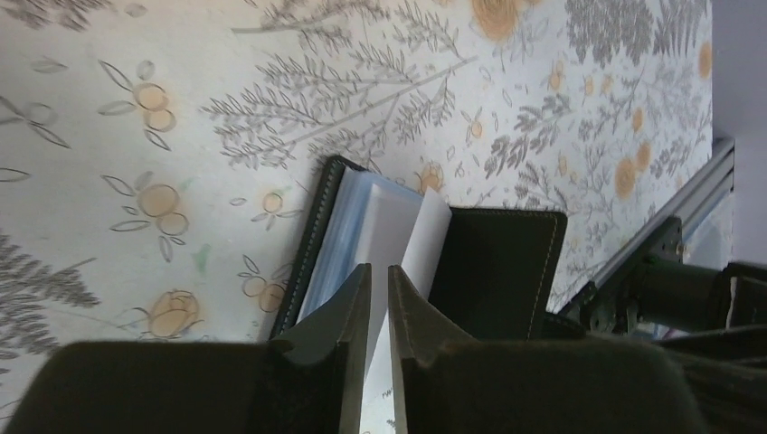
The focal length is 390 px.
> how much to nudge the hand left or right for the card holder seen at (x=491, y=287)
52 mm right
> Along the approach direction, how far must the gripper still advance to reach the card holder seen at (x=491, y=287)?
11 mm
